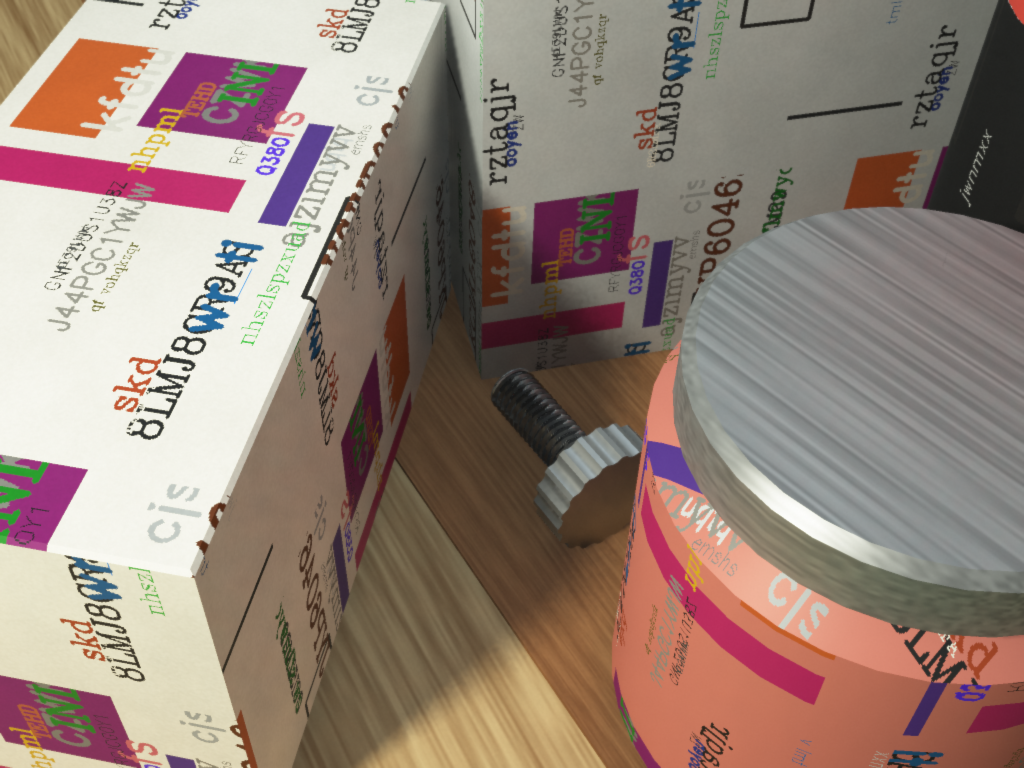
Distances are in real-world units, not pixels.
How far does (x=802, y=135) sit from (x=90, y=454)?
0.572ft

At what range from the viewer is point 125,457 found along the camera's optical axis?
185mm

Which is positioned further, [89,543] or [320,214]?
[320,214]

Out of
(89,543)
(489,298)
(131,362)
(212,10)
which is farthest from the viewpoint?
(489,298)

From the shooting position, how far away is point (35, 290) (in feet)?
0.684

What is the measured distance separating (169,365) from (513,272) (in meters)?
0.111

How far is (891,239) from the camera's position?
0.679ft

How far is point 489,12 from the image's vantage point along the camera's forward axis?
239mm

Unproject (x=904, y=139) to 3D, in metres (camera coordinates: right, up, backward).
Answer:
(0.092, 0.057, -0.290)

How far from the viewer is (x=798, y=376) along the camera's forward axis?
0.185m

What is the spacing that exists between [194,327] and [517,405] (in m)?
0.100

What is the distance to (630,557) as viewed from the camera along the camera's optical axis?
0.732ft

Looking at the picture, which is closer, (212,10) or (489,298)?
(212,10)

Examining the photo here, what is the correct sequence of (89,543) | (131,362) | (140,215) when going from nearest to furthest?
1. (89,543)
2. (131,362)
3. (140,215)

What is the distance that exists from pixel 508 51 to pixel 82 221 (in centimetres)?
8.8

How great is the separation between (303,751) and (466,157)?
134 mm

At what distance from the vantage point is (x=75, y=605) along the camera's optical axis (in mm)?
184

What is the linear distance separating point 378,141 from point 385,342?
0.156 ft

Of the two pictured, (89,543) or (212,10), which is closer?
(89,543)

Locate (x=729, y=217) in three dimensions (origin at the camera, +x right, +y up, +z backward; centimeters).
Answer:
(5.2, 4.0, -29.4)

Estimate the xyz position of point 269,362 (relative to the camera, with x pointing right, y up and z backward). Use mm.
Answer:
(-39, 3, -199)

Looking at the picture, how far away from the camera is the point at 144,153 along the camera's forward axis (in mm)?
235

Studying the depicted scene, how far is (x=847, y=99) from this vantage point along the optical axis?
277mm
